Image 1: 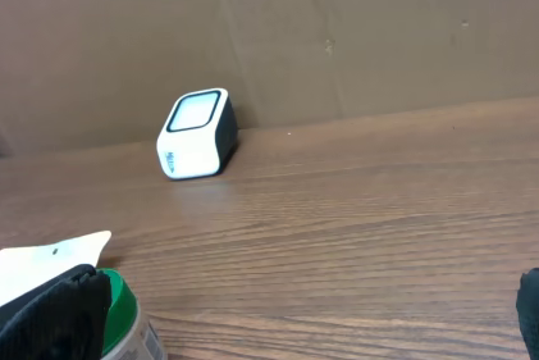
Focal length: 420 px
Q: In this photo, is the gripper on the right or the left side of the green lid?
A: right
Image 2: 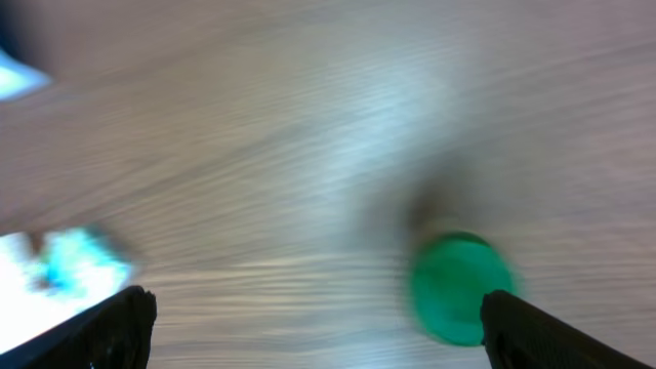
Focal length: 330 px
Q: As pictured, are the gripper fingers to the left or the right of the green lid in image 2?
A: left
